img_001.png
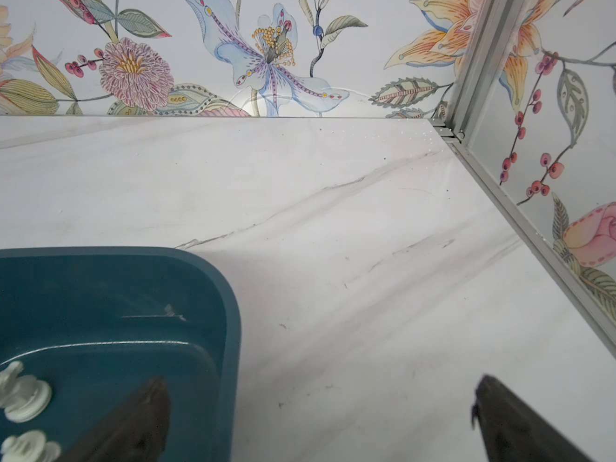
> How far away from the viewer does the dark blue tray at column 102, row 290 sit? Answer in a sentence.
I'd say 173 millimetres.
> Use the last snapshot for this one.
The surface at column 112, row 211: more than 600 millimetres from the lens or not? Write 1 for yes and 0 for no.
0
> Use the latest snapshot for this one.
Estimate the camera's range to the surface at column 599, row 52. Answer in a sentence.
I'd say 274 millimetres.
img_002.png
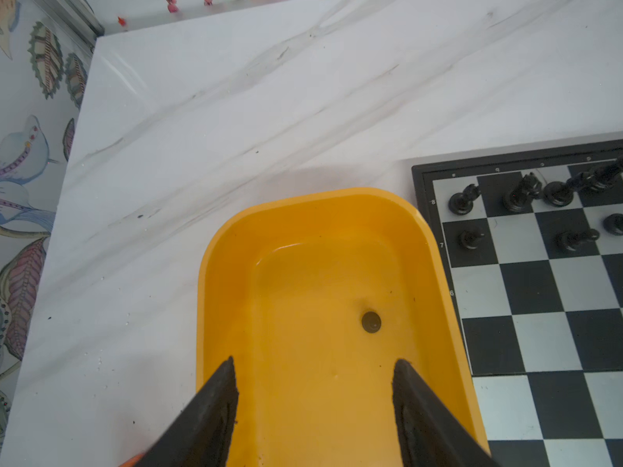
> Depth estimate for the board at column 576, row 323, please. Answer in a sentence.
The board at column 576, row 323 sits about 184 millimetres away.
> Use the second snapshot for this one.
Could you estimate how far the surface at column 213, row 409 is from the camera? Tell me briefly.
75 millimetres from the camera.
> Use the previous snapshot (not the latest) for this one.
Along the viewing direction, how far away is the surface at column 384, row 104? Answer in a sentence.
Its depth is about 471 millimetres.
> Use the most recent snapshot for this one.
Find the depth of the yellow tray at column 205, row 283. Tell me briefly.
Estimated at 182 millimetres.
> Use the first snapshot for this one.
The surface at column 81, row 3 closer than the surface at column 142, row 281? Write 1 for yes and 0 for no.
0
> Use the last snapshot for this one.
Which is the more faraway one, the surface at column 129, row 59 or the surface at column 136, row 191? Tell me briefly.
The surface at column 129, row 59, I'd say.
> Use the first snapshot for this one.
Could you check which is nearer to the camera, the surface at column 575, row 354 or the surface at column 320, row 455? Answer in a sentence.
The surface at column 320, row 455 is in front.
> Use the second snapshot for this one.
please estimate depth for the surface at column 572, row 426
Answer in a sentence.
The depth is 171 millimetres.
